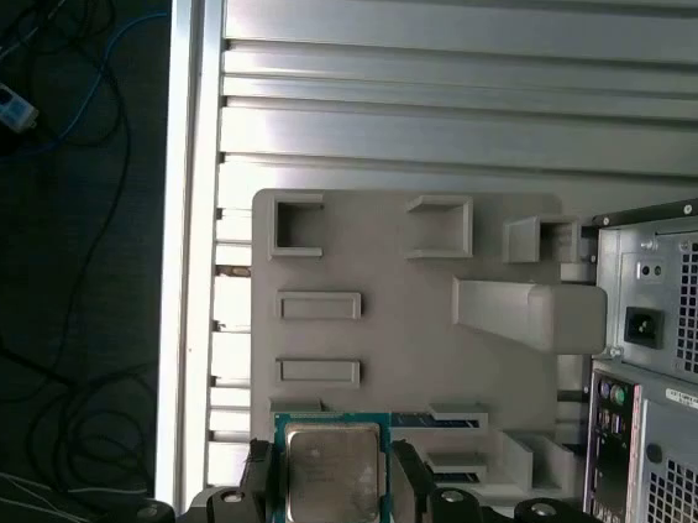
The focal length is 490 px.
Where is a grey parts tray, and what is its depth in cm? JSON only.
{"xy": [356, 268], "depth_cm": 34.1}
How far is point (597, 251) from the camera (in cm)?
34.6
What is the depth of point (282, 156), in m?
0.346
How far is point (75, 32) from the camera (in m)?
1.154
